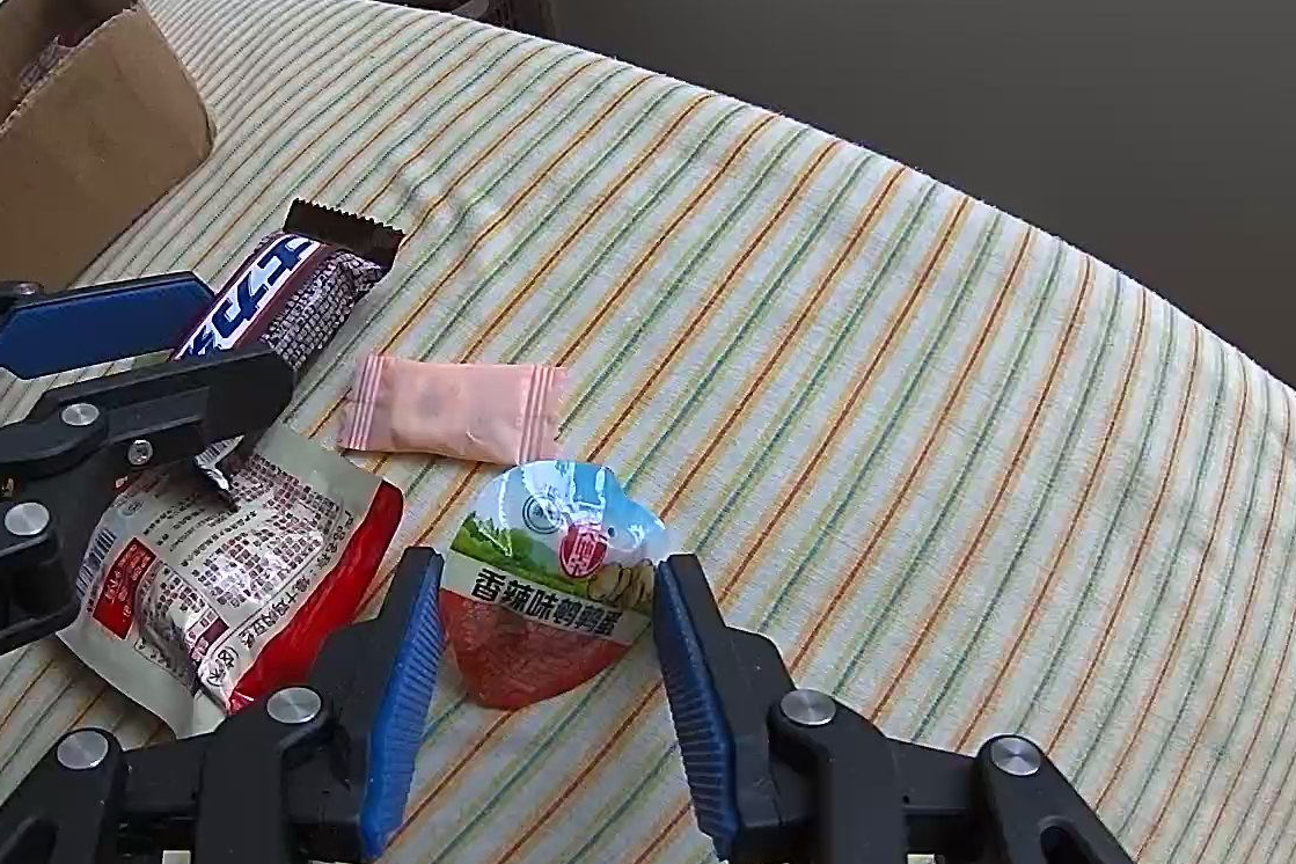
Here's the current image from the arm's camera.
**Question:** When you look at this photo, can you tell me which of the two, the small round packet at <549, 570> or the pink sachet at <491, 414>, is positioned farther away from the camera that took it?
**Answer:** The pink sachet.

**Question:** I'm curious how wide the pink sachet at <491, 414> is.
**Answer:** 2.0 cm.

**Question:** Determine the distance from the cardboard box at <34, 178> to the small round packet at <549, 570>.
**Answer:** 18.4 cm.

**Question:** Depth of the red-and-white packet at <214, 601> from the viewer?
**Answer:** 12.7 cm.

